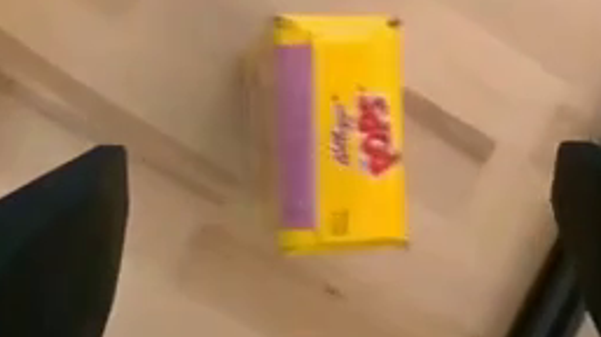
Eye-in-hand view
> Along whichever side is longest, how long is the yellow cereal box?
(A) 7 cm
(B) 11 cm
A
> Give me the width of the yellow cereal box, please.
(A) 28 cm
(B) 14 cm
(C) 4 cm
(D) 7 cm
C
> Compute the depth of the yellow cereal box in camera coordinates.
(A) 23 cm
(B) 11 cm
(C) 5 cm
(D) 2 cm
A
